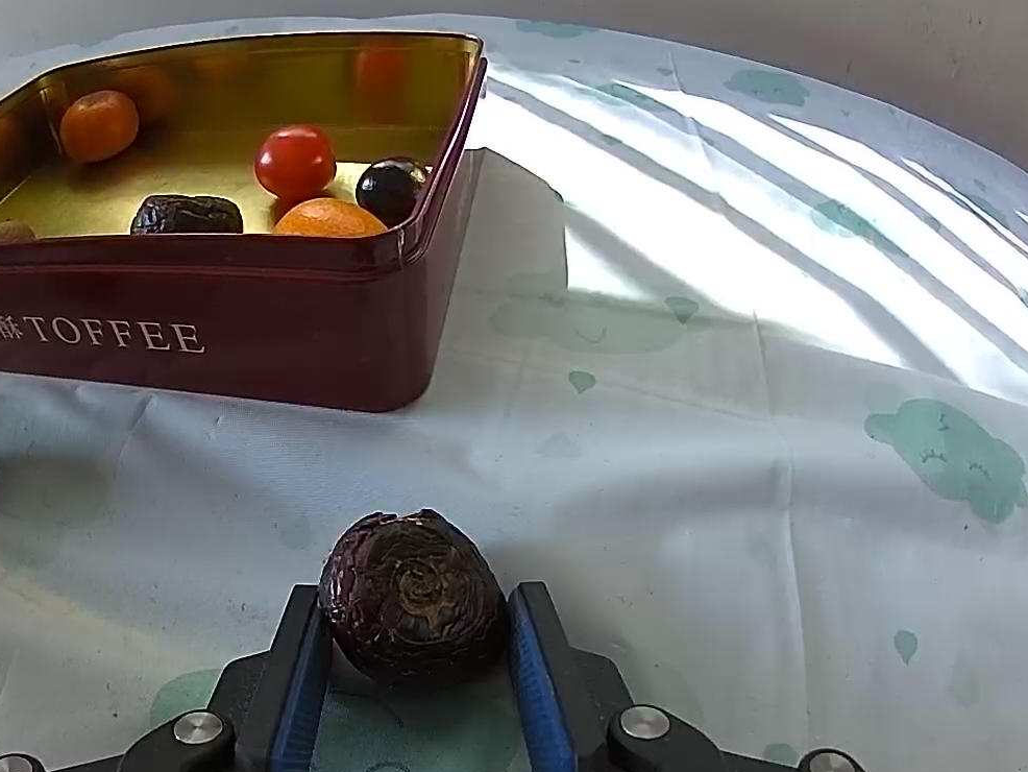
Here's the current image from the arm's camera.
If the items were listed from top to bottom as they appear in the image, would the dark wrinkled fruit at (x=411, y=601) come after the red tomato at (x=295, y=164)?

yes

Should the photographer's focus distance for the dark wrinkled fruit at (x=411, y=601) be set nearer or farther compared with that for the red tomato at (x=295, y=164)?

nearer

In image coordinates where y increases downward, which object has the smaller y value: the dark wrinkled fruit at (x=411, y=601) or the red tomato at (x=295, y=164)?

the red tomato

